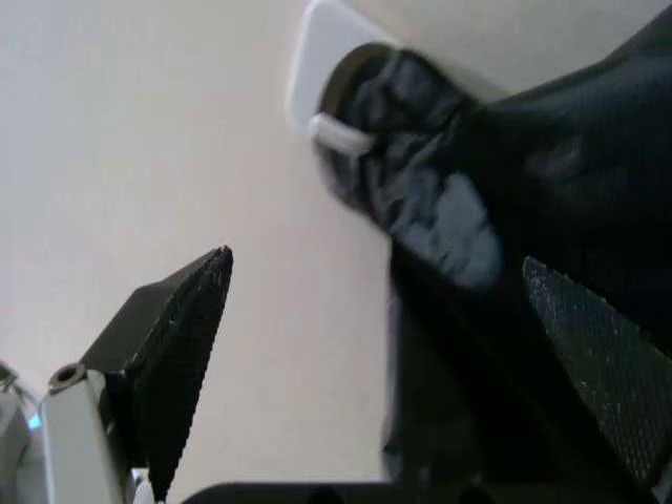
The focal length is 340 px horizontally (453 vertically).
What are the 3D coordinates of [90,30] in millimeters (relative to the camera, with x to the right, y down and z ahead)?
(-141, -98, 197)

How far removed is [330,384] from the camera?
24.3 cm

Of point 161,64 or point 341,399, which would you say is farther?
point 341,399

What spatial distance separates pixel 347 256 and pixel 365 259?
11 mm

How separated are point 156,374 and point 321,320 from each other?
149 mm

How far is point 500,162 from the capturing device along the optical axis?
0.113 meters

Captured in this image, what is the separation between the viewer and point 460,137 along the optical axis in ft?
0.378

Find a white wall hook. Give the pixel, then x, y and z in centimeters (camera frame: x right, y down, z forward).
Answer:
[333,130], at (0.0, -3.6, 13.2)

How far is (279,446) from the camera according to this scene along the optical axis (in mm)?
309

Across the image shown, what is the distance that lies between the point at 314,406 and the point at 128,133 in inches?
7.61

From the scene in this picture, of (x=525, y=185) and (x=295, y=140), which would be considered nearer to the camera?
(x=525, y=185)

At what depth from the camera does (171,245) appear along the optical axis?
0.811 feet

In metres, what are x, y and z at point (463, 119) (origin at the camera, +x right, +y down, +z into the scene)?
(0.045, -0.035, 0.116)

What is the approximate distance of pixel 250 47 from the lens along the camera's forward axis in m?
0.159

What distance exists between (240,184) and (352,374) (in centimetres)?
11.8

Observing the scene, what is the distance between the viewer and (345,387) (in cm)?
23.9

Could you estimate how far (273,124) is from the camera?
6.76 inches
